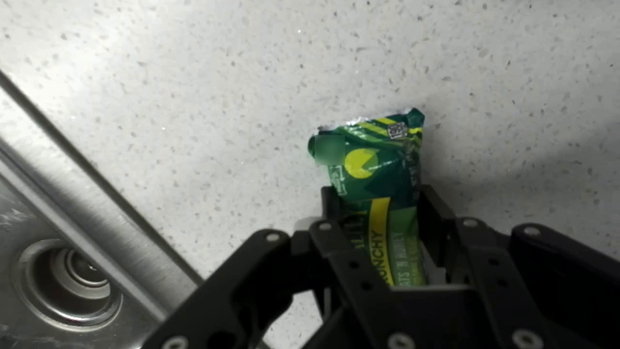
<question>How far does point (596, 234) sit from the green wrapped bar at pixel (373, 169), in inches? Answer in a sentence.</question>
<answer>Taking depth into account, the green wrapped bar at pixel (373, 169) and point (596, 234) are 5.4 inches apart.</answer>
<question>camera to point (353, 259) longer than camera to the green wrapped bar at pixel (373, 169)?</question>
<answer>No</answer>
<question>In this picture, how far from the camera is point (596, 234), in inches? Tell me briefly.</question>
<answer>The camera sees point (596, 234) at a depth of 7.6 inches.</answer>
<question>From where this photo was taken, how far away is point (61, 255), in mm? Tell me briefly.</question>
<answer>The camera sees point (61, 255) at a depth of 393 millimetres.</answer>
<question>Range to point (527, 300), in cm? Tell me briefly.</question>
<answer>The depth of point (527, 300) is 8.0 centimetres.</answer>
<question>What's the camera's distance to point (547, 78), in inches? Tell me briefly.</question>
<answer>The z-distance from the camera to point (547, 78) is 6.6 inches.</answer>
